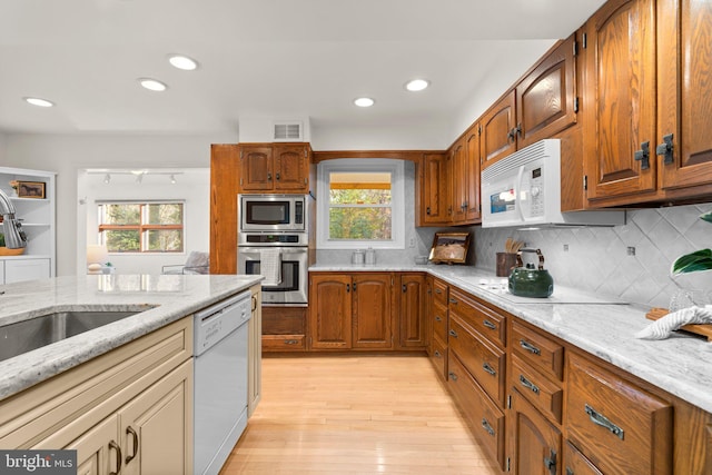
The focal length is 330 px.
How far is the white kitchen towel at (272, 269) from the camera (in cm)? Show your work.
Opposite edges: (270, 248), (270, 286)
Physical size: about 37.9 cm
Size in pixels = 286 - 248 = 38 px
Depth = focal length * physical size / size in pixels = 330 * 37.9 / 38 = 329.1 cm
